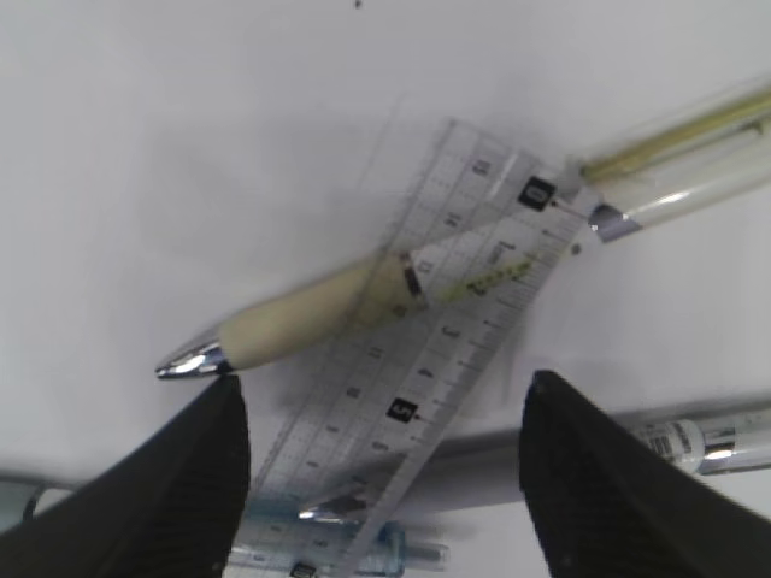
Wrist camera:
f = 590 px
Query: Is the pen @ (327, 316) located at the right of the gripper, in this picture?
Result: No.
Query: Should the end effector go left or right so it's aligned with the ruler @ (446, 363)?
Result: right
